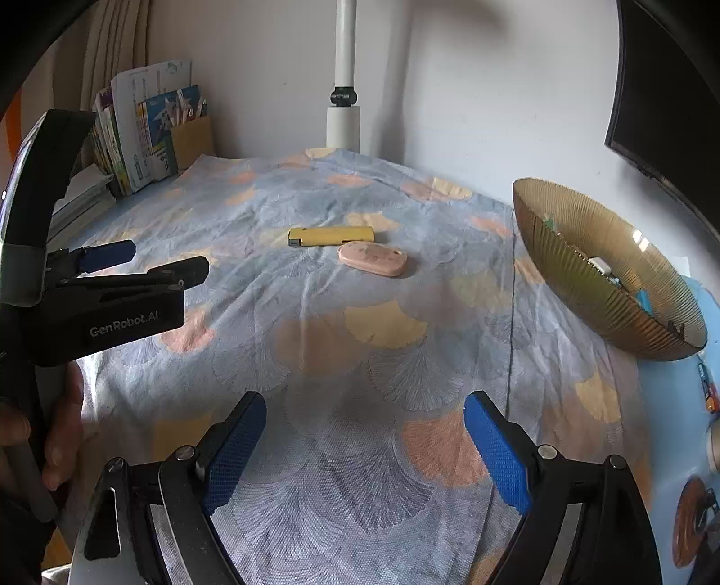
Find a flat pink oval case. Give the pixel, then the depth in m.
(373,258), 0.22 meters
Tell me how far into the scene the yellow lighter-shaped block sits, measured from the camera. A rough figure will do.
0.24 meters
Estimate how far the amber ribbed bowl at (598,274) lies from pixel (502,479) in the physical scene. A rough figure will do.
0.14 meters
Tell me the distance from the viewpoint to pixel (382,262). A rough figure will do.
0.22 meters
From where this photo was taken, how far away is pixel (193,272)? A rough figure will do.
0.14 meters
